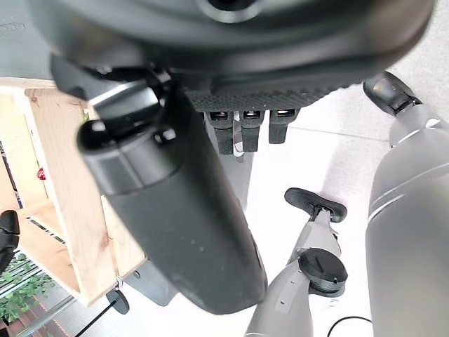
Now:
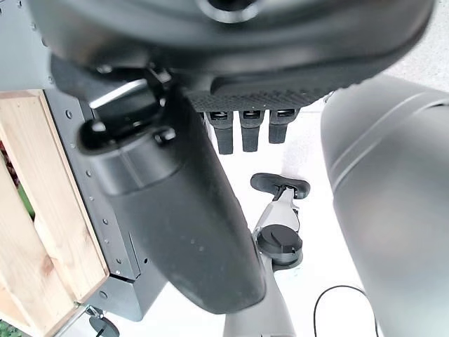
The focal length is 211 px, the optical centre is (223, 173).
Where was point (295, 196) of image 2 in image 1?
[330, 219]
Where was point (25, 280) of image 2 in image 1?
[85, 251]
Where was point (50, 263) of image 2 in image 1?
[106, 240]
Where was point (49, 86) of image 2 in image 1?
hidden
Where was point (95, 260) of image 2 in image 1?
hidden
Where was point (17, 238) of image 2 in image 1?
[87, 214]
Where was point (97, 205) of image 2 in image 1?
hidden
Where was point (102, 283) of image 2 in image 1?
[141, 265]
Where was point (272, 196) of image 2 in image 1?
[307, 215]
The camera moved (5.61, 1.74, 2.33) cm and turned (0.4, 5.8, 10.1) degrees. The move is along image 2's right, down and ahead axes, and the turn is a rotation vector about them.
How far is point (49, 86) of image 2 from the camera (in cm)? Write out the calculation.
Same point in image 1: hidden, so can't triangulate
Depth ~ 28.8 cm
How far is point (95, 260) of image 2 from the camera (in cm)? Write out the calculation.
Same point in image 1: hidden, so can't triangulate
Depth ~ 41.6 cm
